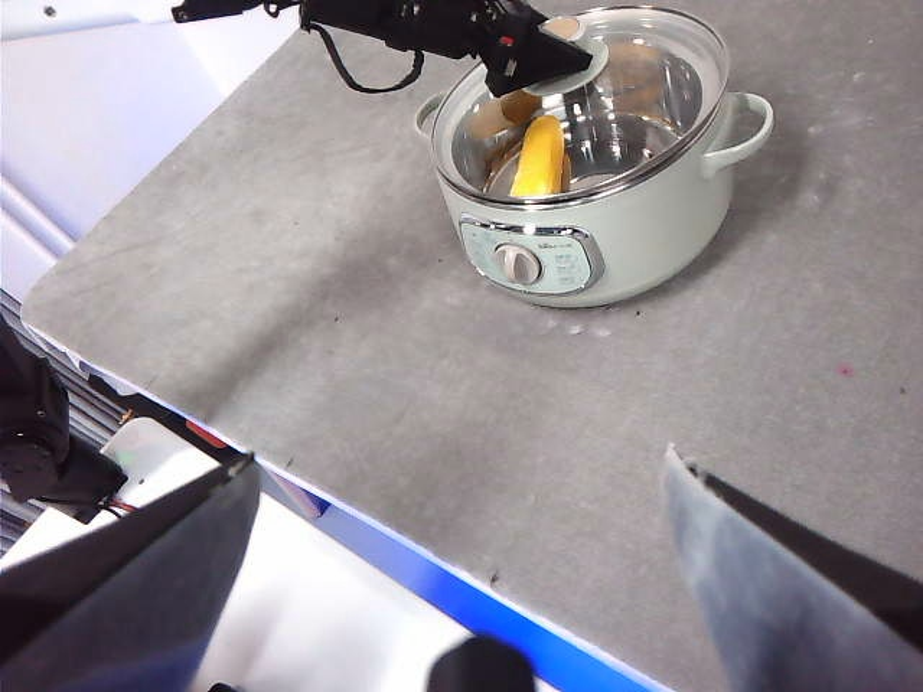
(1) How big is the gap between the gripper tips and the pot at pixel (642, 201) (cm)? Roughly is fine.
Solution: 38cm
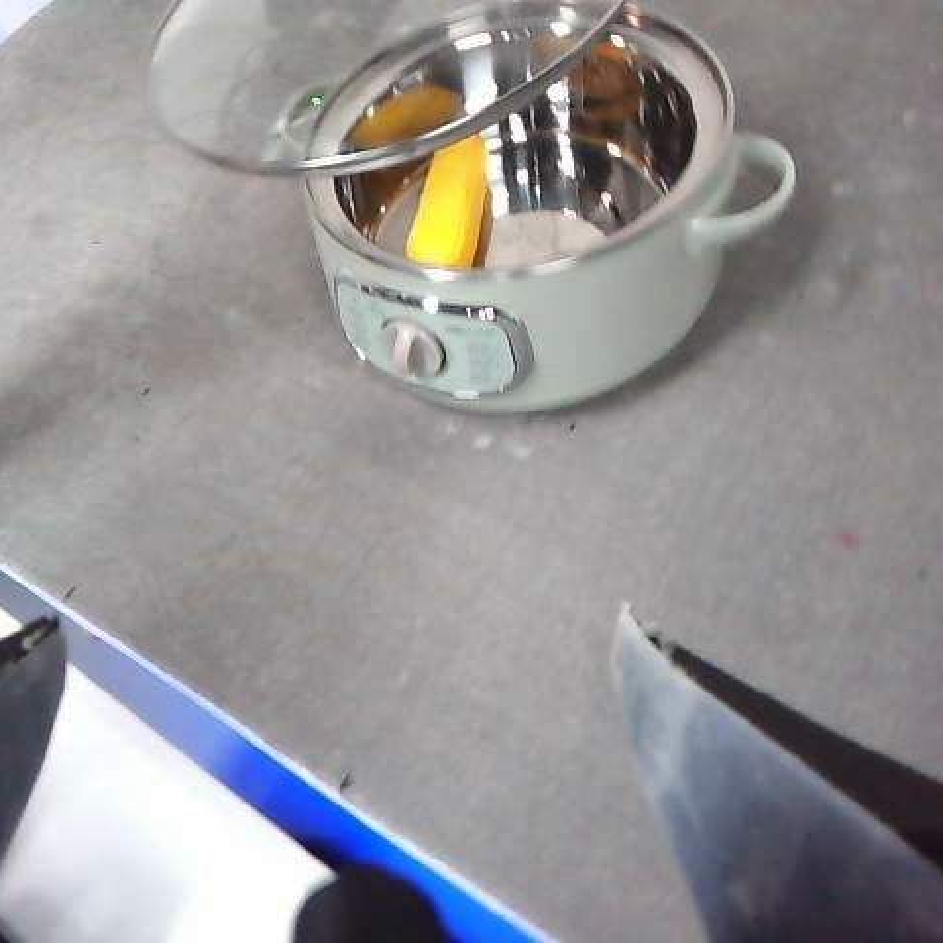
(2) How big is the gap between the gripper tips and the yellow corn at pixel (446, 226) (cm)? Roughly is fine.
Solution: 44cm
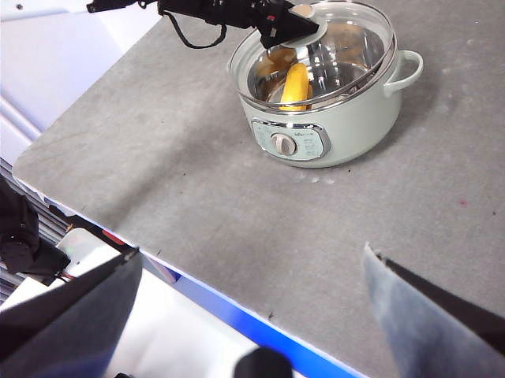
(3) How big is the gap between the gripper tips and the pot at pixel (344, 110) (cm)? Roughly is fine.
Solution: 38cm
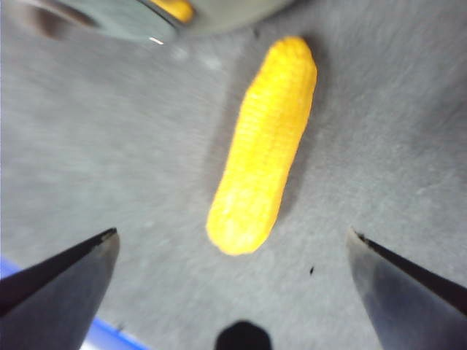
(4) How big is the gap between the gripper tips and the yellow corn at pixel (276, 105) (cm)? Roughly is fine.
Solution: 10cm
